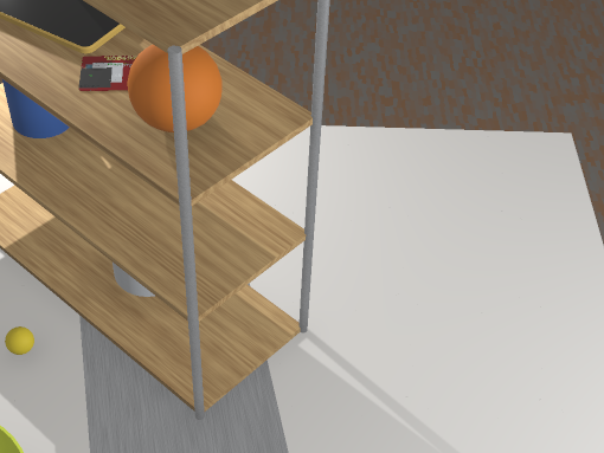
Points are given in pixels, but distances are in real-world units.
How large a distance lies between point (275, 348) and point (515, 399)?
0.905 ft

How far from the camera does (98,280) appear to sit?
1177mm

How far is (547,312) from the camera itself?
3.869ft

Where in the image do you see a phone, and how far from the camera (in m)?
[50, 13], 1.002 m

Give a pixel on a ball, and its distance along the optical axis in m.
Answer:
(19, 341), 1.085 m

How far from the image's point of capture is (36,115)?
1093 millimetres

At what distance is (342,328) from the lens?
1151 millimetres

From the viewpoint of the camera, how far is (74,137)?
112.0 cm

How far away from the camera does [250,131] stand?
898 millimetres

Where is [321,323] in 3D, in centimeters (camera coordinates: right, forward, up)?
(2.3, 115.4, -11.4)

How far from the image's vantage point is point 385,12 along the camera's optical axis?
2.90 metres

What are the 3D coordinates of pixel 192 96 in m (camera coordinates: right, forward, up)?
(-0.093, 0.844, 0.111)

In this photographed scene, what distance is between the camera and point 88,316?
3.735 feet
